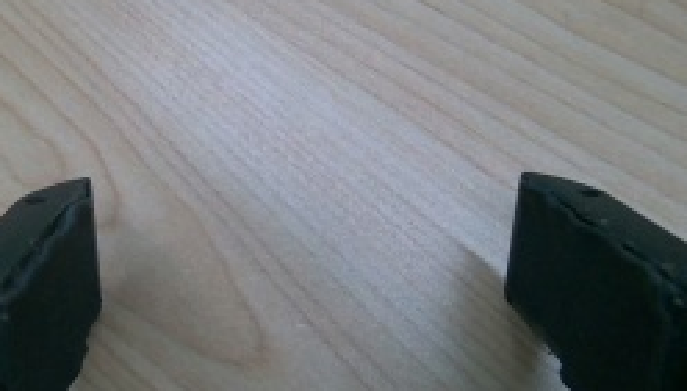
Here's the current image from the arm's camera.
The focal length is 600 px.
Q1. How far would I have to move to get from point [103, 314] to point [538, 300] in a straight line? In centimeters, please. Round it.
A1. Approximately 7 centimeters

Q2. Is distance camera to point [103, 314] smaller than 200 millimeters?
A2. Yes

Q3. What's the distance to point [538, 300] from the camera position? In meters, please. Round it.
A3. Approximately 0.09 meters

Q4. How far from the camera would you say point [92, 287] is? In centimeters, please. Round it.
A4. Approximately 9 centimeters

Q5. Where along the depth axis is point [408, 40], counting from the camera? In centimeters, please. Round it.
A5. Approximately 14 centimeters

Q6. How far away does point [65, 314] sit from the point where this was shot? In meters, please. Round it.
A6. Approximately 0.07 meters

